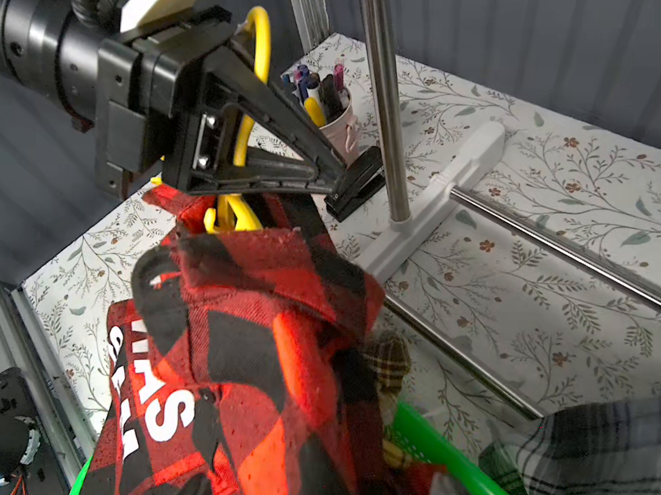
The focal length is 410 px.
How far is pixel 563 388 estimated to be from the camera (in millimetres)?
379

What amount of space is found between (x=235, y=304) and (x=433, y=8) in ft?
2.07

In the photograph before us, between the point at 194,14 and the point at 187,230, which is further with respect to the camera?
the point at 187,230

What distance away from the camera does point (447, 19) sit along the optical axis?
2.058 ft

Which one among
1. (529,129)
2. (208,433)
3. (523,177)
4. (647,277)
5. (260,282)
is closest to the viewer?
(260,282)

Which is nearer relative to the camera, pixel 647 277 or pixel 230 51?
pixel 230 51

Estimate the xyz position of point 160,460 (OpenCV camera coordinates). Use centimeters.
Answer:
(-11.8, 13.9, 27.5)

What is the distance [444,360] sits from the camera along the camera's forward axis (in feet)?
1.37

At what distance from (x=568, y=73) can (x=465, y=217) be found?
0.23 metres

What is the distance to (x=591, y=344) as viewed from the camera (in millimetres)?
396

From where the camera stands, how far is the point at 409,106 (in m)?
0.65

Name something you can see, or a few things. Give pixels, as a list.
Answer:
- yellow hanger (260, 38)

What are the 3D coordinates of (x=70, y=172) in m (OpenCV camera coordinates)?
(-0.428, -0.114, 0.669)

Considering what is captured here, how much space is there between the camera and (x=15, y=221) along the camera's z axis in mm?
647

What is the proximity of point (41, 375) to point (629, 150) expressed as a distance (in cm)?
80.8

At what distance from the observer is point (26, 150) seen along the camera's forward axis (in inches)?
24.25

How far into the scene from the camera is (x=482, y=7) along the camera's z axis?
577 millimetres

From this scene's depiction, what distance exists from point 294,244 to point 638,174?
50.8 cm
